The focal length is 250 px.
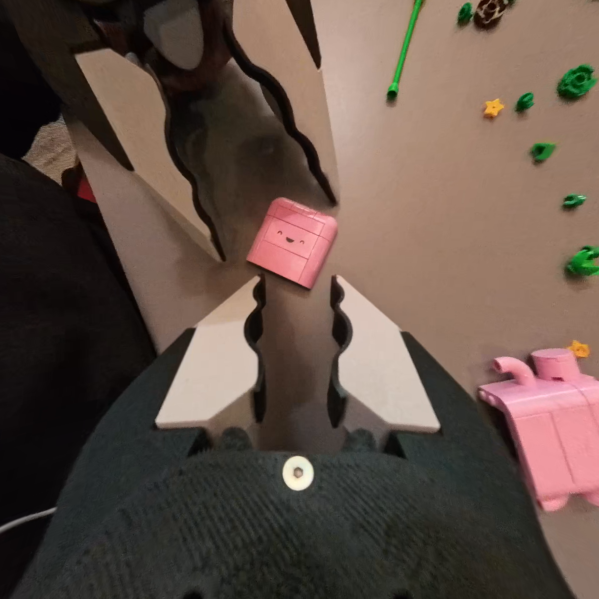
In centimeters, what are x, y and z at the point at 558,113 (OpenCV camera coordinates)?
(15.0, -10.8, 14.6)

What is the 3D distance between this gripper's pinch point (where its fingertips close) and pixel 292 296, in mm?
19

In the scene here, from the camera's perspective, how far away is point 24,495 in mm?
122

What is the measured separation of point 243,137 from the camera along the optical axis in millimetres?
177

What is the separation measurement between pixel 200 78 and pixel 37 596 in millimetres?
214

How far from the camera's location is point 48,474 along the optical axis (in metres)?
0.131

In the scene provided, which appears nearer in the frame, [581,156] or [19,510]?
[19,510]

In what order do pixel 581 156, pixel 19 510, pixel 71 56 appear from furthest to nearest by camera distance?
1. pixel 581 156
2. pixel 19 510
3. pixel 71 56

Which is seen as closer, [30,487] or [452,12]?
[30,487]

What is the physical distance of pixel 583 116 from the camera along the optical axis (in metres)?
0.144

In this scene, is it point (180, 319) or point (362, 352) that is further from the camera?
point (180, 319)

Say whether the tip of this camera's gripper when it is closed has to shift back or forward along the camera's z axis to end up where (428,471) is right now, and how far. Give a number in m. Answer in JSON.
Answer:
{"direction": "back", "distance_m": 0.099}

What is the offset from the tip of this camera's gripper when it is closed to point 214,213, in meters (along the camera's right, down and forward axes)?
(-0.060, -0.046, 0.025)

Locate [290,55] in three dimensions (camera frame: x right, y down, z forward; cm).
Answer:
(-0.4, -10.8, 11.2)

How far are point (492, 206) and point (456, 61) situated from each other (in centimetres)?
9.4

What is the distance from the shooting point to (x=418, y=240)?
0.155m

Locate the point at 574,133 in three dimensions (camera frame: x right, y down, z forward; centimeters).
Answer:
(15.7, -9.5, 14.4)

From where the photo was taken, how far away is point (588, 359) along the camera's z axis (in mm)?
138

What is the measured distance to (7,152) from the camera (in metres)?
0.226

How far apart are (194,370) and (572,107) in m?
0.240

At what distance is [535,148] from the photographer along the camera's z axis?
14.4cm

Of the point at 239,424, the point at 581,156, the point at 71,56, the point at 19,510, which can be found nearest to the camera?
the point at 239,424

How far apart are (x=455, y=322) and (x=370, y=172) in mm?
108

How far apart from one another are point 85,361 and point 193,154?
156mm

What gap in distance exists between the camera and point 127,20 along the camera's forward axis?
0.312 ft

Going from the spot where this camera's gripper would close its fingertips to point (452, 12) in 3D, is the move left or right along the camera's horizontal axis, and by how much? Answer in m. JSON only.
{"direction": "right", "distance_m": 0.096}

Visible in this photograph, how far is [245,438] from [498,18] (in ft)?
0.837
